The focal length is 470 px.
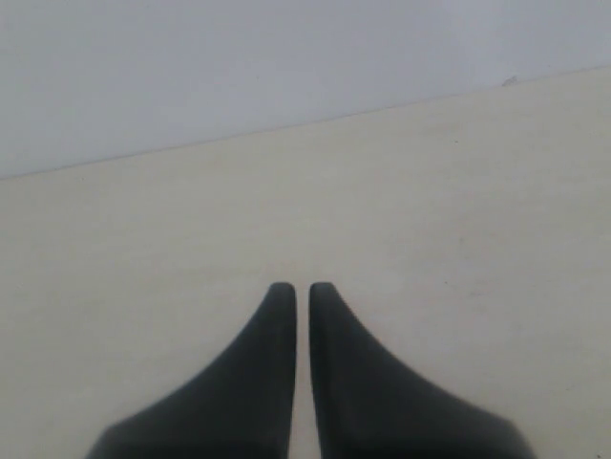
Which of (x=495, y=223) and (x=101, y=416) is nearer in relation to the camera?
(x=101, y=416)

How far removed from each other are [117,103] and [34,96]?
0.098 meters

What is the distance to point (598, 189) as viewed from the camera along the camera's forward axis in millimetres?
433

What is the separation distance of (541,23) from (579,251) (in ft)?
1.195

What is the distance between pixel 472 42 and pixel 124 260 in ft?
1.633

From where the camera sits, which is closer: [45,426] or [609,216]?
[45,426]

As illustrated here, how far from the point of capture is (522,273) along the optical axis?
1.220 ft

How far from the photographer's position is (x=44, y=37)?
56.5cm

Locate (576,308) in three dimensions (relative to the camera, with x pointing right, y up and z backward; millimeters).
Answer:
(195, -71, -339)

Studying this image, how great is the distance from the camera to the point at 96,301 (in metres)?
0.419

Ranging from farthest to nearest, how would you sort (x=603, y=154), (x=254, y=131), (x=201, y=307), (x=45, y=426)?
(x=254, y=131) → (x=603, y=154) → (x=201, y=307) → (x=45, y=426)

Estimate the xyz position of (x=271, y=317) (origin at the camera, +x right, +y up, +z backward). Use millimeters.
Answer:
(-7, -22, -96)

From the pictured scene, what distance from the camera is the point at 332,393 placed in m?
0.069

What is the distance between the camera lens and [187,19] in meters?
0.569

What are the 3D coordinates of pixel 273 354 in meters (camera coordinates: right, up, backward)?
(-0.005, -0.025, -0.080)

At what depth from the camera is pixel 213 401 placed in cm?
6.4

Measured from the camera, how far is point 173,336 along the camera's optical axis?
0.373 m

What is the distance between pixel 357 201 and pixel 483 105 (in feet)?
0.837

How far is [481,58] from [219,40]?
0.343 meters

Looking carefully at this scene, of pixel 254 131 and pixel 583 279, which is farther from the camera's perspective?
pixel 254 131

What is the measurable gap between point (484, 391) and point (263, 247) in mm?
227

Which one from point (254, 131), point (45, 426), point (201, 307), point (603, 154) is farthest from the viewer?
point (254, 131)

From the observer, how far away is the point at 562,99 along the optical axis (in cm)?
59.4
